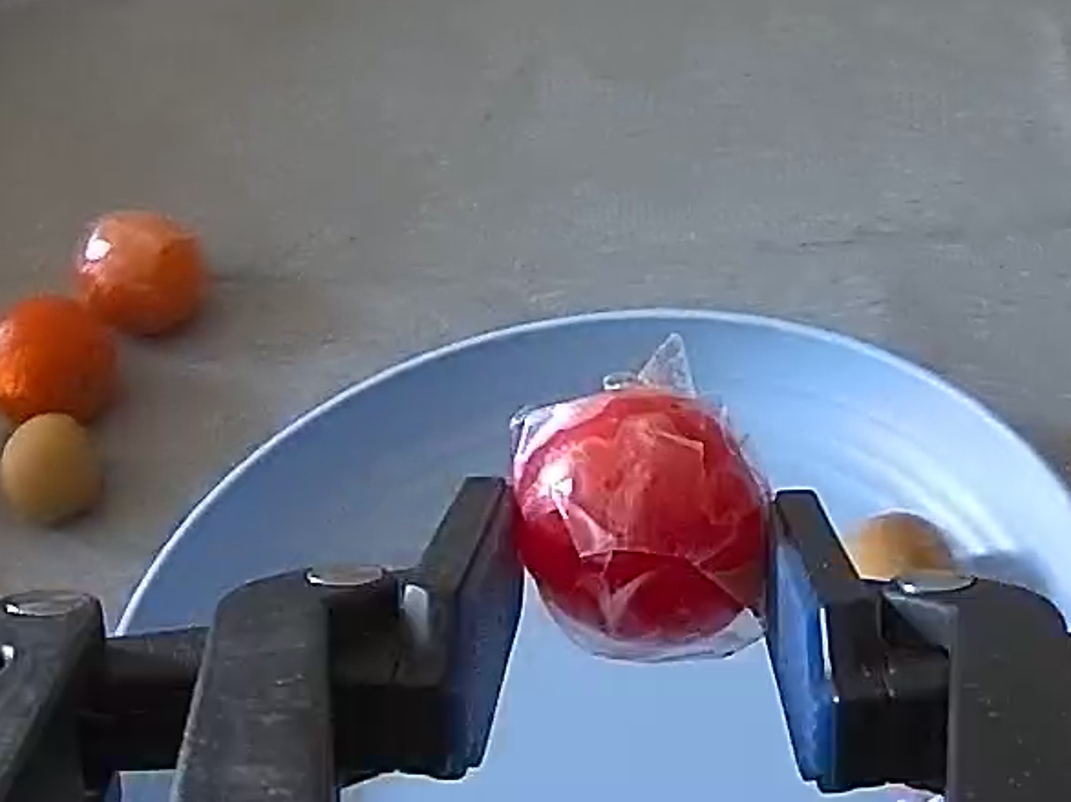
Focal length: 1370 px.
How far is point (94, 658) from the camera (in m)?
0.09
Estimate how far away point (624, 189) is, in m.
0.40
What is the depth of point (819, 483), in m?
0.29
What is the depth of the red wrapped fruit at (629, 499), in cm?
14.2
